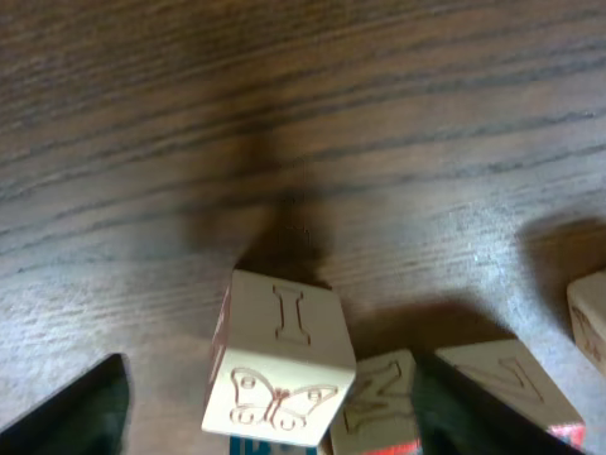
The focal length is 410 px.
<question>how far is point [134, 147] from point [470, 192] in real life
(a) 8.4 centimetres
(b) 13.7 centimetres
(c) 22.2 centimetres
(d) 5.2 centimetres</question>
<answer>(a)</answer>
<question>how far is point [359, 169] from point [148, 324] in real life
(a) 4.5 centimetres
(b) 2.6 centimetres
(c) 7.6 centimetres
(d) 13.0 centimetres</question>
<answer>(c)</answer>
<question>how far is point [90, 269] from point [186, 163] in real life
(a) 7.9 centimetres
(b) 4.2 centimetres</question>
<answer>(b)</answer>
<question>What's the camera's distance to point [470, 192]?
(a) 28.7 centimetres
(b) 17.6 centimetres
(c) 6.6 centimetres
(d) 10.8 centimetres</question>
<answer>(d)</answer>
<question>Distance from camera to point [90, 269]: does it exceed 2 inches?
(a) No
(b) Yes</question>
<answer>(b)</answer>
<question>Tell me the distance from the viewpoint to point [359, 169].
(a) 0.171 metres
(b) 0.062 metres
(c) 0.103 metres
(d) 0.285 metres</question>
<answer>(c)</answer>
